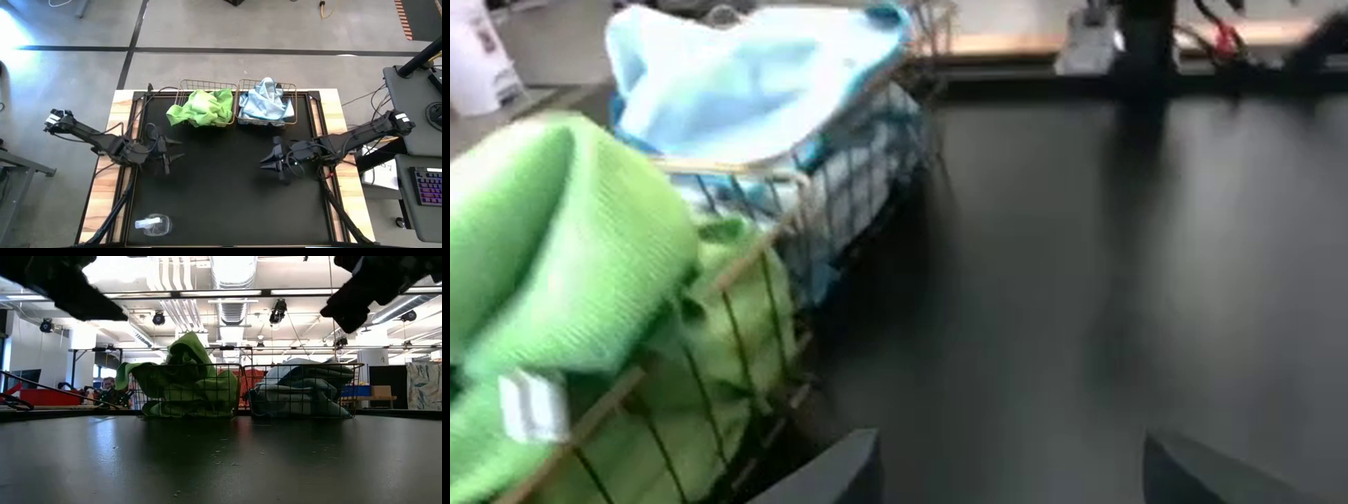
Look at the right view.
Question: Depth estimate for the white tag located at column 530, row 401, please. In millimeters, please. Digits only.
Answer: 203

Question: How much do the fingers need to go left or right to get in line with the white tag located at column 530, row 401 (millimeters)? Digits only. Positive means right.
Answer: -139

